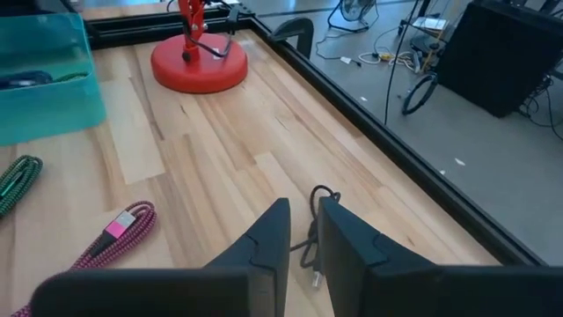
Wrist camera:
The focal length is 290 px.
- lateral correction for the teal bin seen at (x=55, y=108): left
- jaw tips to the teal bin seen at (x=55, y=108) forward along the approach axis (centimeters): 21.6
